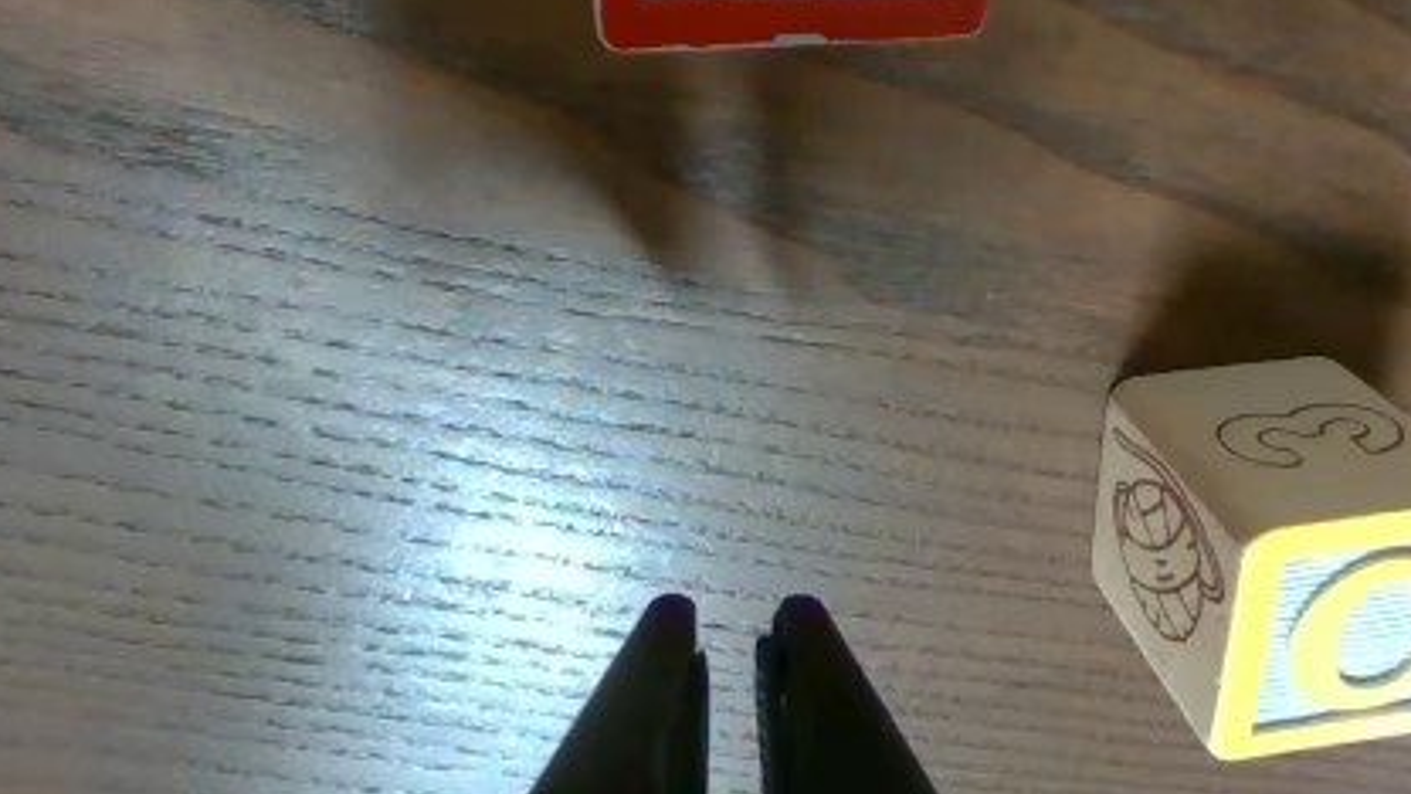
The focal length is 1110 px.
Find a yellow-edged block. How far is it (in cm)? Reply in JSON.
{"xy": [1307, 534], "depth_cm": 10.4}
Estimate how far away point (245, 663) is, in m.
0.13
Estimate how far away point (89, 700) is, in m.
0.13
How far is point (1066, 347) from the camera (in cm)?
12.8
